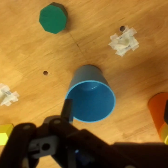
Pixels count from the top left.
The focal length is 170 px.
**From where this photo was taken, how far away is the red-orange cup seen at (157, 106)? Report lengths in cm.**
Its depth is about 32.0 cm.

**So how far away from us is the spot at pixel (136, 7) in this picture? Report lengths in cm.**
I'd estimate 27.3 cm.

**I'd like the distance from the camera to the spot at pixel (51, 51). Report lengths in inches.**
12.0 in, roughly.

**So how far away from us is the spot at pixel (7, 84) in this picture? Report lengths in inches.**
The depth is 13.2 in.

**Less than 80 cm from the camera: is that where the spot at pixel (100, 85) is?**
Yes.

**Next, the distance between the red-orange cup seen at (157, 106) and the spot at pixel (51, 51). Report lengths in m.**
The distance is about 0.220 m.

